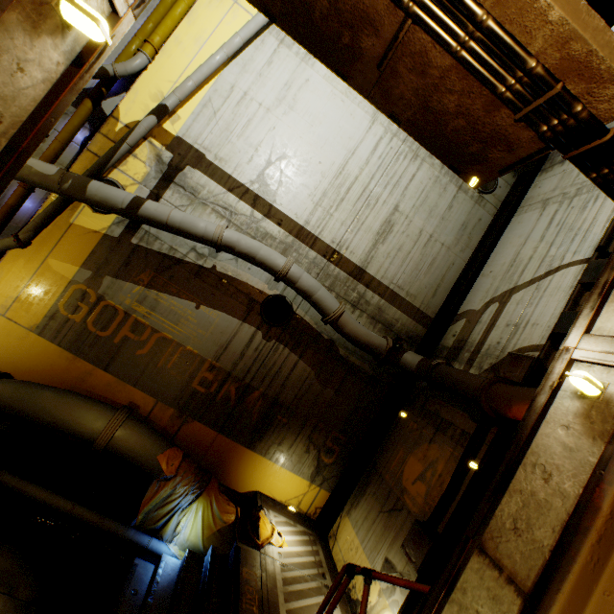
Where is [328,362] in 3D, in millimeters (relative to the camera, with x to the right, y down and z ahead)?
(564, 1442, 8023)

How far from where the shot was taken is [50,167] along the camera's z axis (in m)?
5.74

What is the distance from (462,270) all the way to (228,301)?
6.50 m

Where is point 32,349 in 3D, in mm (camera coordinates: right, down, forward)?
(-6036, 938, 6742)

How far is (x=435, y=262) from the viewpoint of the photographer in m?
8.56

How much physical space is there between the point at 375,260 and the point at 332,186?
223 cm

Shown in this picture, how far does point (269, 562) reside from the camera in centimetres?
567

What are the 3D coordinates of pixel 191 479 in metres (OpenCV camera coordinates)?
(-2.40, 3.58, 6.38)

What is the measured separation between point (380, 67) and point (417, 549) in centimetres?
706

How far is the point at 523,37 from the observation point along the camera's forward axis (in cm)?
261

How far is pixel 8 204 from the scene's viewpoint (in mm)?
6645

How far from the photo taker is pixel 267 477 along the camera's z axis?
306 inches

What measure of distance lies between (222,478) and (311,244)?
6242 millimetres

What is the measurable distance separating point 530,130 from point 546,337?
12.5 ft

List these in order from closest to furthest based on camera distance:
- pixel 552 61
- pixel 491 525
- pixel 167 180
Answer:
pixel 491 525, pixel 552 61, pixel 167 180

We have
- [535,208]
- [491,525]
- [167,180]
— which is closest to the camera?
[491,525]

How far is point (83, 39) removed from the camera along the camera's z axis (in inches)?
61.2

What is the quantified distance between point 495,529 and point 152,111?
28.5ft

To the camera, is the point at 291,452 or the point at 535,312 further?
the point at 291,452

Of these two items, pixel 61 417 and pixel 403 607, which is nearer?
pixel 403 607

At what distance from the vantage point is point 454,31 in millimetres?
2803

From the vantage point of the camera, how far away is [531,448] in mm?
2117
